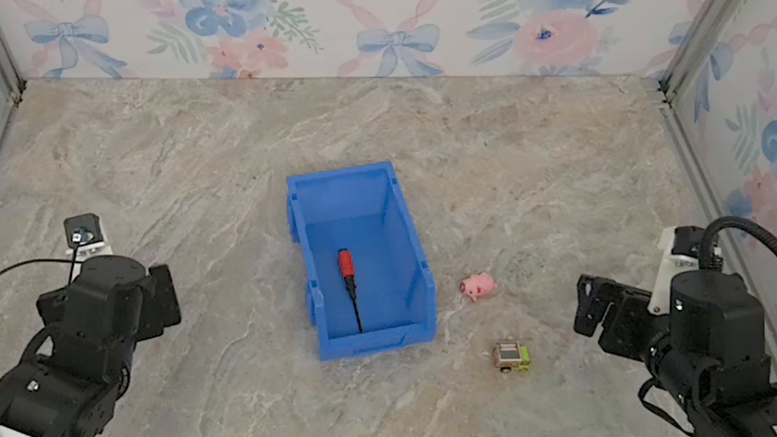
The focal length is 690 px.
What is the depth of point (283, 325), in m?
0.944
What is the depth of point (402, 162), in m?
1.122
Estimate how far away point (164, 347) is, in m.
0.921
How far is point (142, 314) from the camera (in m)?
0.718
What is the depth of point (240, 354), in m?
0.919
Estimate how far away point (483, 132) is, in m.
1.161
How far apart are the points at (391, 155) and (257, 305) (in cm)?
33.9
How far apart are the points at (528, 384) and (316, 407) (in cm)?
27.6
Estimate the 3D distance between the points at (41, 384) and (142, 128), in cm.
65.8
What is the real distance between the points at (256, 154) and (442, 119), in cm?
32.3
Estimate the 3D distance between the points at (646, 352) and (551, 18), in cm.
65.7
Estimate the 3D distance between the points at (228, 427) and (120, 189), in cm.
40.9
